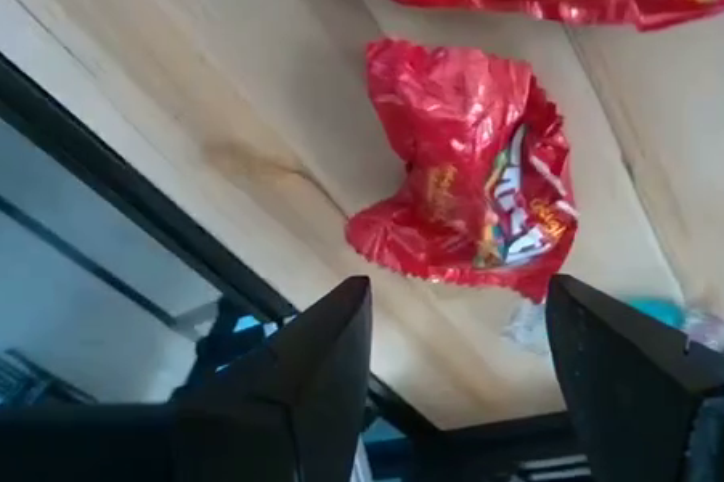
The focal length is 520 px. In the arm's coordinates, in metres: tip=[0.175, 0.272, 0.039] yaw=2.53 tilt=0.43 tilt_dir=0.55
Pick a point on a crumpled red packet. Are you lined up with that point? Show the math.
Crumpled red packet: at (467, 175)
Spot straight below the gripper: (479, 222)
Error right in the image: about -0.003 m
Error up in the image: about 0.014 m
Image right, in the arm's axes = (cos(yaw), sin(yaw)) = (cos(2.53), sin(2.53)) = (-0.819, 0.574)
Image up, in the arm's axes = (-sin(yaw), cos(yaw)) = (-0.574, -0.819)
Move = error right * image right + error up * image up = -0.003 * (-0.819, 0.574) + 0.014 * (-0.574, -0.819) = (-0.006, -0.013) m
Target = tip + move = (0.175, 0.272) + (-0.006, -0.013) = (0.169, 0.259) m
Length of the move = sqrt((-0.006)^2 + (-0.013)^2) = 0.014 m
Lined up (within 0.02 m)? 0.014 < 0.02, so yes
